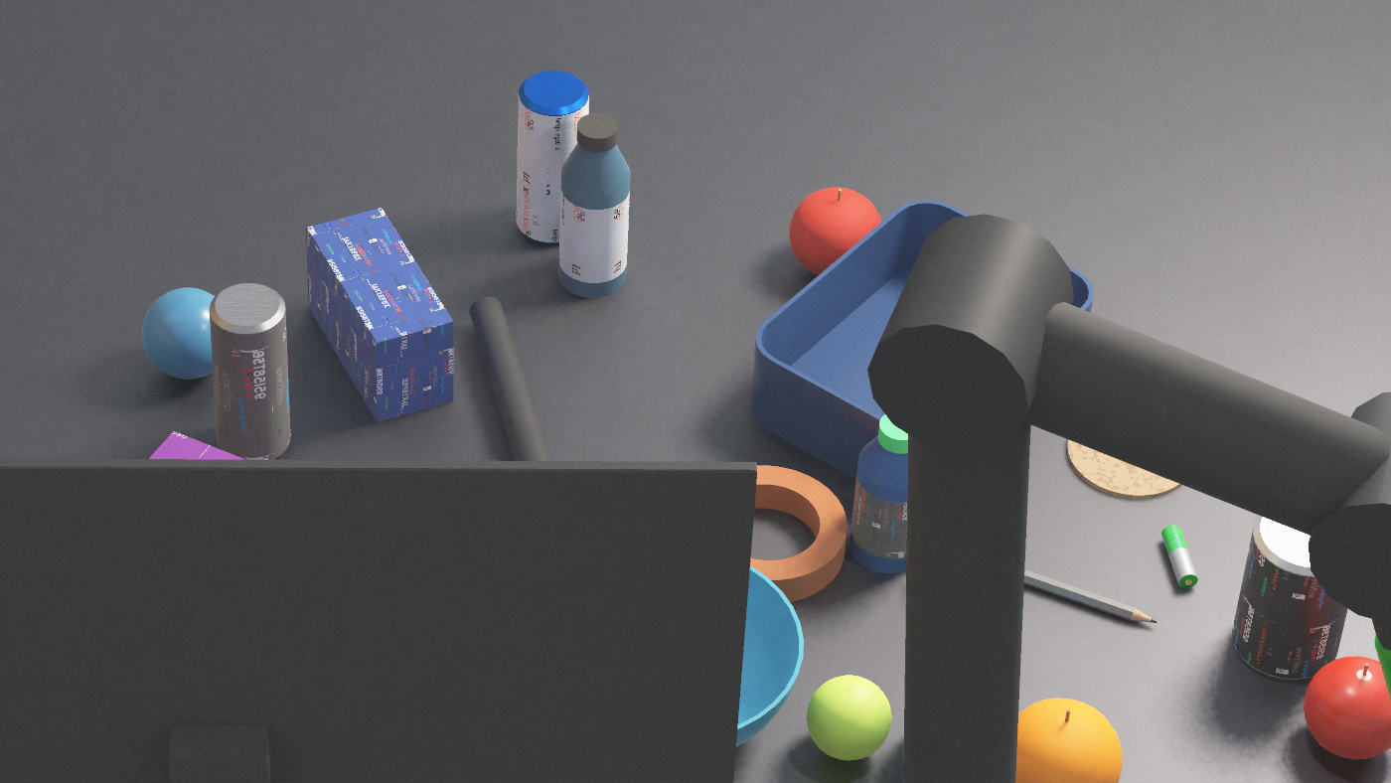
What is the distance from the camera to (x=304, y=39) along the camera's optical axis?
3.09 meters

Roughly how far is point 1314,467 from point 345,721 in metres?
0.60

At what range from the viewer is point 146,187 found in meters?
2.95

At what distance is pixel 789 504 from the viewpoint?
271.0 cm

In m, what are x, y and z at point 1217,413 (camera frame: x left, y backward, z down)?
(-0.261, -1.899, 0.011)

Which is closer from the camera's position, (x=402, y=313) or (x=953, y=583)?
(x=953, y=583)

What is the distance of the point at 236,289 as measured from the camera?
2.66 m

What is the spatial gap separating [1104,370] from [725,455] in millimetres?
890

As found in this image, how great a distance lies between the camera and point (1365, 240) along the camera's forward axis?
2965mm

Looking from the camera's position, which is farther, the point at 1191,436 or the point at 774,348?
the point at 774,348

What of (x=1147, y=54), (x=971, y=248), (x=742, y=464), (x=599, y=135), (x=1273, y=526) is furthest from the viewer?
(x=1147, y=54)

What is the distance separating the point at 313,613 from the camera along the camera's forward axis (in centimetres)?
211.4

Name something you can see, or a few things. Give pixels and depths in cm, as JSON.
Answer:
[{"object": "ball", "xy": [849, 717], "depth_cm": 250.8}]

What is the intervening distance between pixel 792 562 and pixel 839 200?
0.35 meters

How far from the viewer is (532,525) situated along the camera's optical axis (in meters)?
2.07

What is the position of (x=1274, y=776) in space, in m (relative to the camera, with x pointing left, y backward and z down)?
(-0.389, -2.553, 0.259)

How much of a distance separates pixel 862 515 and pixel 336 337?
1.411 ft

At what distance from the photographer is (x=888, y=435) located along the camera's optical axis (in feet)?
8.55
